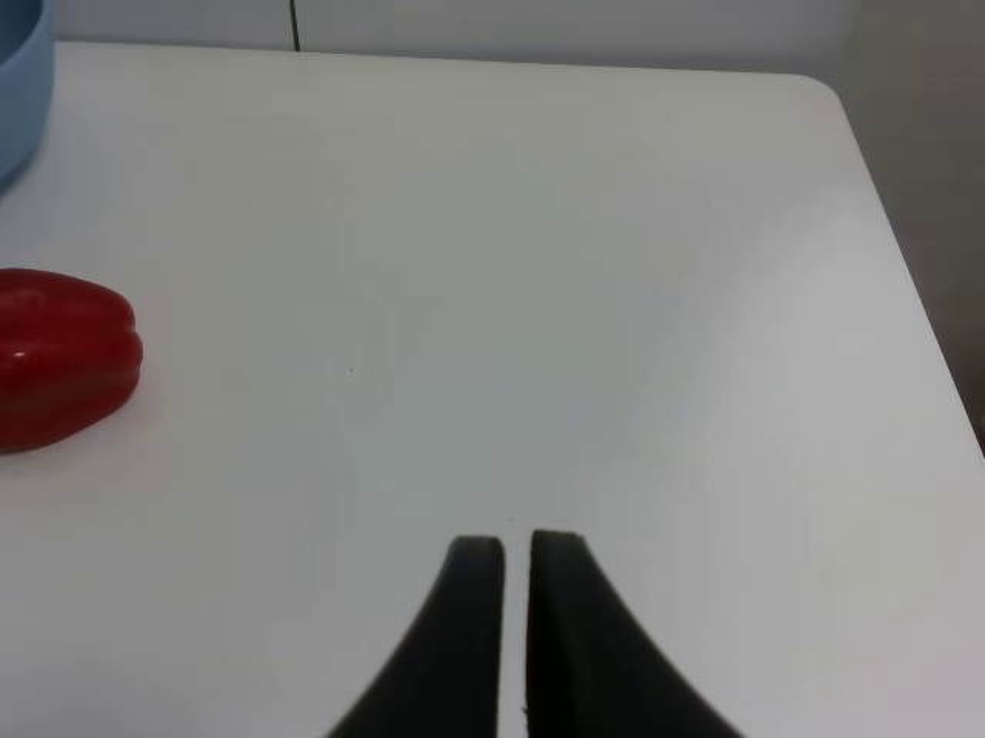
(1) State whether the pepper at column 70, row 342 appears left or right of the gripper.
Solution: To reach the pepper at column 70, row 342, the hand has to go left.
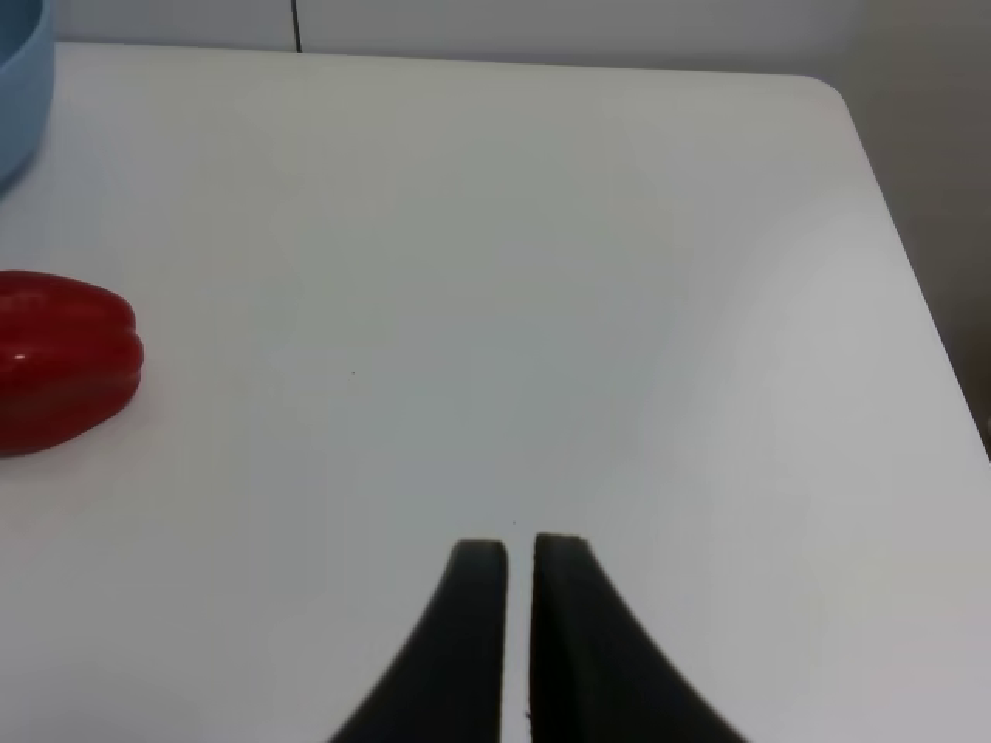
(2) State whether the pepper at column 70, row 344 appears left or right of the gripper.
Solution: To reach the pepper at column 70, row 344, the hand has to go left.
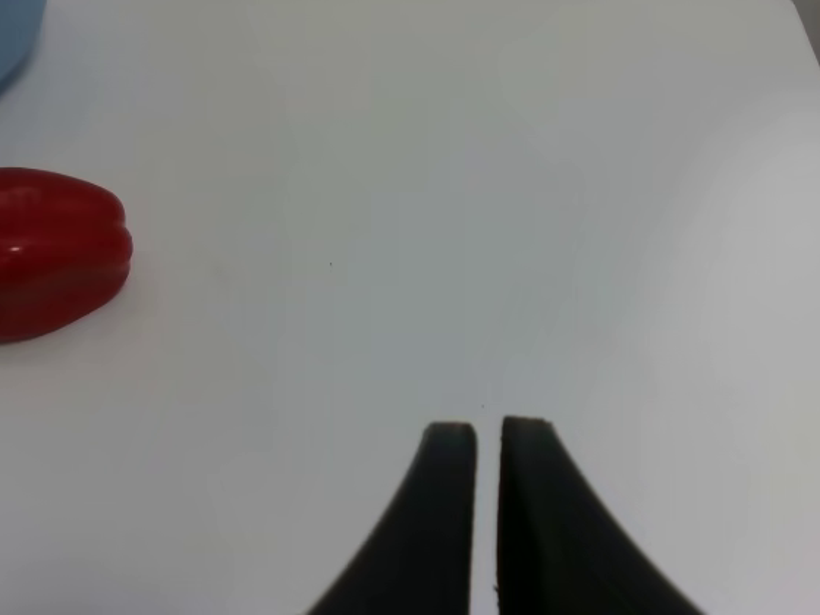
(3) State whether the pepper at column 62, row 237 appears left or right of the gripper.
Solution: To reach the pepper at column 62, row 237, the hand has to go left.
